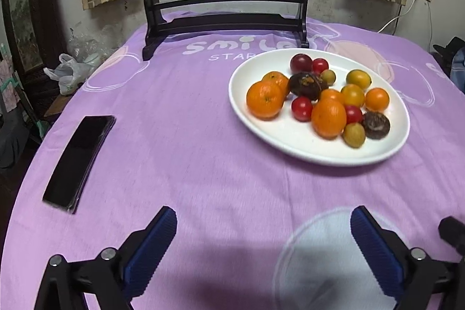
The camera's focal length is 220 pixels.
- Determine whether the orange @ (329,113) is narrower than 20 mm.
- no
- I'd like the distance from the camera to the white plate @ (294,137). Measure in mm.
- 253 mm
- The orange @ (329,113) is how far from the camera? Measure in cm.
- 23.0 cm
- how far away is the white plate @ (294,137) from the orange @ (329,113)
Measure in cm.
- 5.0 cm
